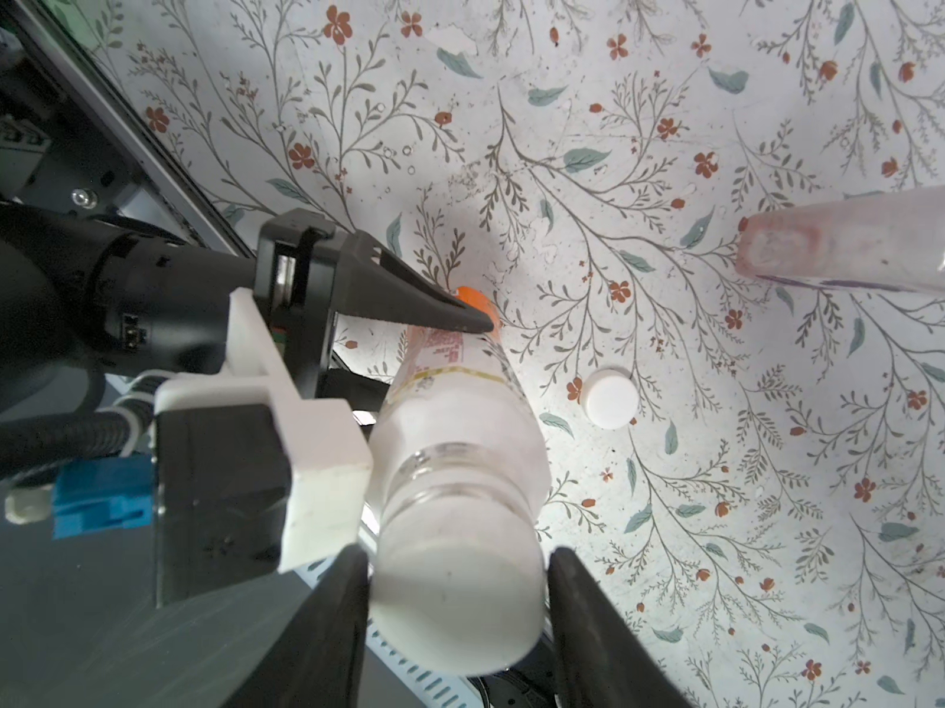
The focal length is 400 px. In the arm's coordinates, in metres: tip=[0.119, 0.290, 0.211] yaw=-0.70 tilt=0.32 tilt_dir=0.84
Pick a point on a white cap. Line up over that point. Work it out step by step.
White cap: at (456, 607)
Where the gripper would land: (459, 572)
Gap right in the image ≈ 0.000 m
Gap up in the image ≈ -0.001 m
Image right, in the arm's axes = (cos(yaw), sin(yaw)) = (cos(-0.70), sin(-0.70)) = (0.765, -0.644)
Image up, in the arm's axes = (-sin(yaw), cos(yaw)) = (0.644, 0.765)
Move = gap right * image right + gap up * image up = 0.000 * (0.765, -0.644) + (-0.001) * (0.644, 0.765) = (-0.001, -0.001) m
Target = tip + move = (0.119, 0.290) + (-0.001, -0.001) = (0.118, 0.289) m
Length of the move = sqrt((-0.001)^2 + (-0.001)^2) = 0.001 m
Already lined up (within 0.02 m)? 0.001 < 0.02, so yes
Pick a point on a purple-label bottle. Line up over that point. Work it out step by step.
Purple-label bottle: at (877, 246)
Where the gripper would land: (459, 572)
Gap right in the image ≈ 0.193 m
Gap up in the image ≈ 0.081 m
Image right, in the arm's axes = (cos(yaw), sin(yaw)) = (cos(-0.70), sin(-0.70)) = (0.765, -0.644)
Image up, in the arm's axes = (-sin(yaw), cos(yaw)) = (0.644, 0.765)
Move = gap right * image right + gap up * image up = 0.193 * (0.765, -0.644) + 0.081 * (0.644, 0.765) = (0.200, -0.062) m
Target = tip + move = (0.119, 0.290) + (0.200, -0.062) = (0.319, 0.228) m
Length of the move = sqrt(0.200^2 + (-0.062)^2) = 0.209 m
Already lined up (within 0.02 m)? 0.209 >= 0.02, so no
